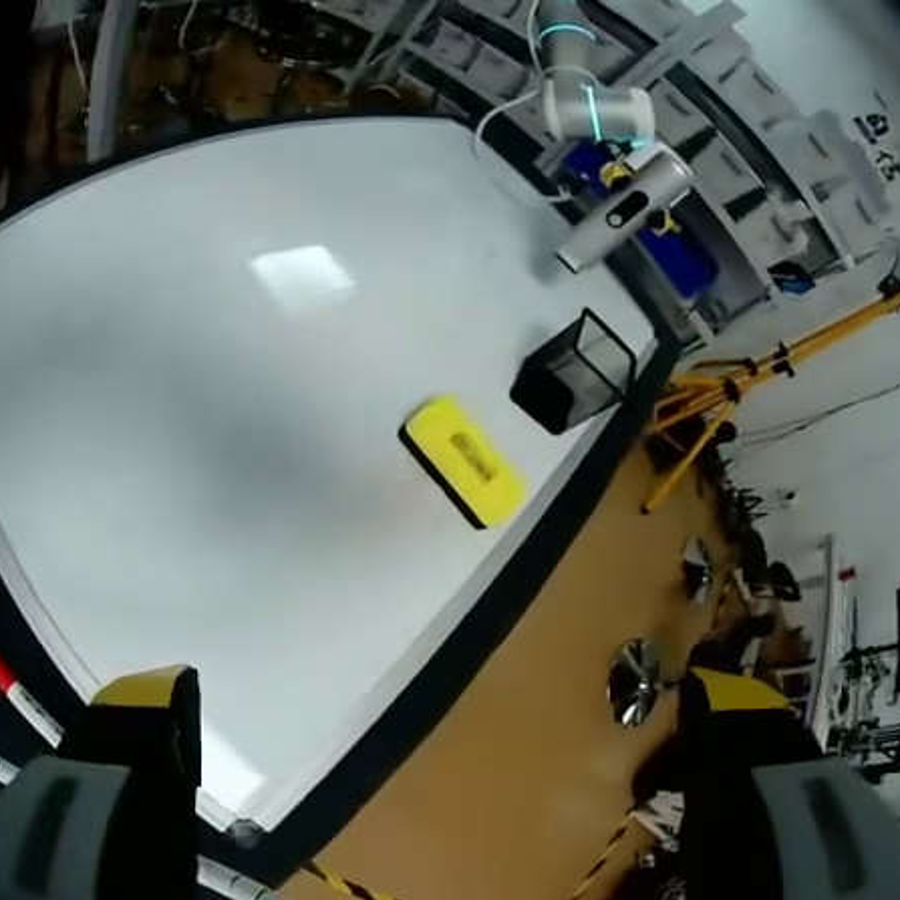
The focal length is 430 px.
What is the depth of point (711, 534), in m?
2.14
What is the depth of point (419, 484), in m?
0.34
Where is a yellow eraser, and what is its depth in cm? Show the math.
Location: (450, 443)
Opposite edges: (419, 410), (511, 517)
Apparent size = √((511 - 419)² + (517 - 410)²) = 141 px
Real size ≈ 11.3 cm
Distance from the camera = focal length × real size / apparent size = 430 × 11.3 / 141 = 34.5 cm
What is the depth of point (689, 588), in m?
1.86
